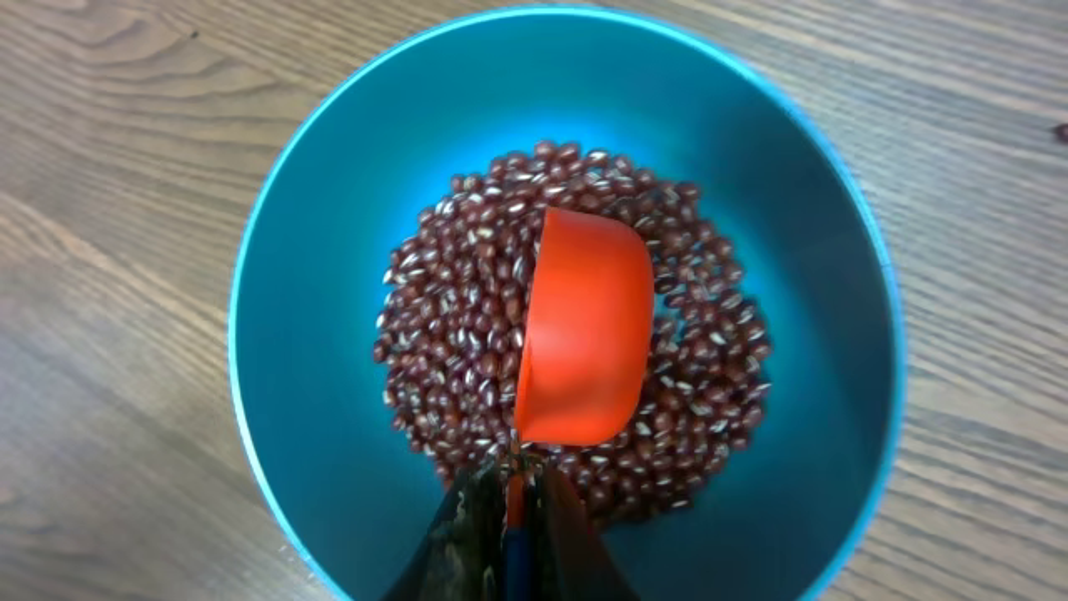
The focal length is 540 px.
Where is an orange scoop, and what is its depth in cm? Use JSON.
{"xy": [591, 289], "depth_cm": 12.2}
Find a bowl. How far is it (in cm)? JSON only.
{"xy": [518, 75], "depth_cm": 15.2}
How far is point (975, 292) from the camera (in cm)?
19.4
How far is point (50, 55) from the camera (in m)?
0.30
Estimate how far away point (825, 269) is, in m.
0.13
